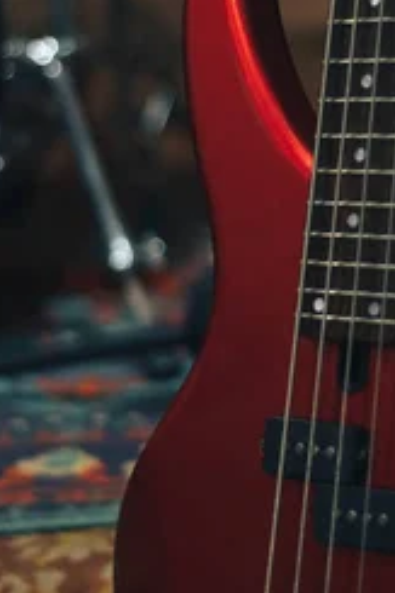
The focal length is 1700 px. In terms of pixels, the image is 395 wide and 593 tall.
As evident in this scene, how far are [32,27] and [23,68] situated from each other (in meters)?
1.01

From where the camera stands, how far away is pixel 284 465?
35.4 inches

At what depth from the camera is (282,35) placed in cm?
95

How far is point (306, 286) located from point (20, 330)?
1169 millimetres

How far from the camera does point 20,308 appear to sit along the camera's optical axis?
2139 mm

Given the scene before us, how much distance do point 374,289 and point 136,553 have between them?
218mm

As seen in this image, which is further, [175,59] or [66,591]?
[175,59]

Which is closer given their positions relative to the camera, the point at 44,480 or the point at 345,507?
the point at 345,507

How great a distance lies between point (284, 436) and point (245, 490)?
4 centimetres

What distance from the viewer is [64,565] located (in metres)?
1.32

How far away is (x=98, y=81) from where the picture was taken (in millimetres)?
3197

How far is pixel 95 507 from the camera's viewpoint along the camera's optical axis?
4.65 feet

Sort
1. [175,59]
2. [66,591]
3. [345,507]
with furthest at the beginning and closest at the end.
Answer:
1. [175,59]
2. [66,591]
3. [345,507]

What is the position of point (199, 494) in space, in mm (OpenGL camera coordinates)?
(1, -109, -939)

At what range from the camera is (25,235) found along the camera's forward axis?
2.60 m

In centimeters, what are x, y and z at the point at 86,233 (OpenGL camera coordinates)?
(-17, 10, -262)

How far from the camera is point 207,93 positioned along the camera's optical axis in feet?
3.04

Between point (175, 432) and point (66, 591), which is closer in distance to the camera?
point (175, 432)

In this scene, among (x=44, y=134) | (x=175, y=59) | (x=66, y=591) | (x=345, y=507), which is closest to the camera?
(x=345, y=507)

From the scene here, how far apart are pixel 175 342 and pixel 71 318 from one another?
46cm

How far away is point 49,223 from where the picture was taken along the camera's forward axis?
8.88 ft

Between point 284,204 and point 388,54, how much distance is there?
97 mm

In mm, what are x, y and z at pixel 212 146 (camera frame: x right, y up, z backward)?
(8, 82, -928)
